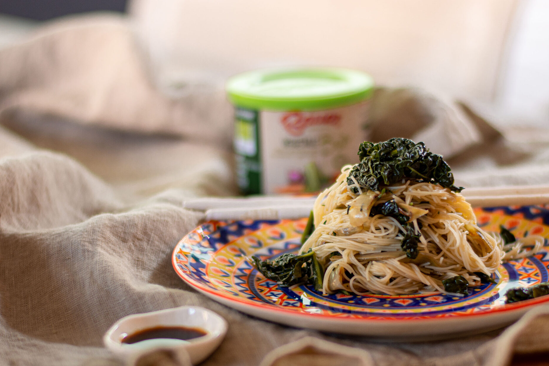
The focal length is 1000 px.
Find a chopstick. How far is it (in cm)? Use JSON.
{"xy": [467, 193], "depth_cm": 49.2}
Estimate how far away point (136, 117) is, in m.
0.673
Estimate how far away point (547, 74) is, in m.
0.791
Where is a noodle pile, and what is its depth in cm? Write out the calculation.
Location: (396, 229)
Endpoints: (251, 259), (542, 238)
Apparent size = √((542 - 251)² + (259 - 238)²) = 292 px
True size ≈ 13.0 cm
Distance = focal length · true size / apparent size = 1000 · 13.0 / 292 = 44.5 cm
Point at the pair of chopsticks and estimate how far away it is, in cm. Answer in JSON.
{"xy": [474, 197], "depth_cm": 48.8}
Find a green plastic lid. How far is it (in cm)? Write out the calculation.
Location: (300, 89)
Endpoints: (227, 91), (374, 86)
Apparent size = √((374 - 227)² + (91 - 86)²) = 147 px
True size ≈ 8.6 cm
Distance = focal length · true size / apparent size = 1000 · 8.6 / 147 = 58.5 cm
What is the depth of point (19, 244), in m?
0.457
